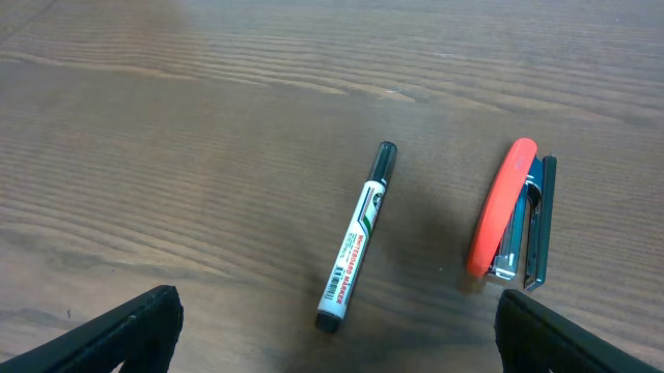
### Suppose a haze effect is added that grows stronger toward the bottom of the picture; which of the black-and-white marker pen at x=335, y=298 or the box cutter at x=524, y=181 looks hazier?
The black-and-white marker pen.

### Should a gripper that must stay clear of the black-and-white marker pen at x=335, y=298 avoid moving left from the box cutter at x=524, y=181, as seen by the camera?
Yes.

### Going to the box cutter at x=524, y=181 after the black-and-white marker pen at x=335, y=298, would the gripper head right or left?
Right.

